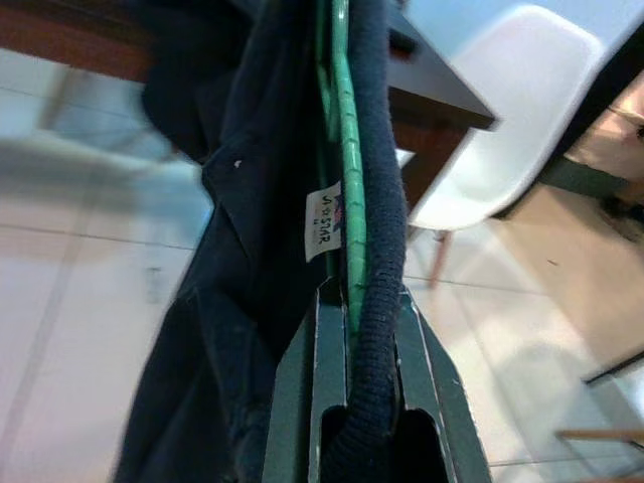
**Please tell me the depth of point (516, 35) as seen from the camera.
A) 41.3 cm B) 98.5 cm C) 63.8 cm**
B

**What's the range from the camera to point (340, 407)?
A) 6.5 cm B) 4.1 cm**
A

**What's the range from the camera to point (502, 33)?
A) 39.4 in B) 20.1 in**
A

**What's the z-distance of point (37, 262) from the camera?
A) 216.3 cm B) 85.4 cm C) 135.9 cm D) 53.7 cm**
B

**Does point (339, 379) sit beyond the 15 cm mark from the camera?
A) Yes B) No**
B

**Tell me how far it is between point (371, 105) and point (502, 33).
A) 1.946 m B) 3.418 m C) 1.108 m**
C

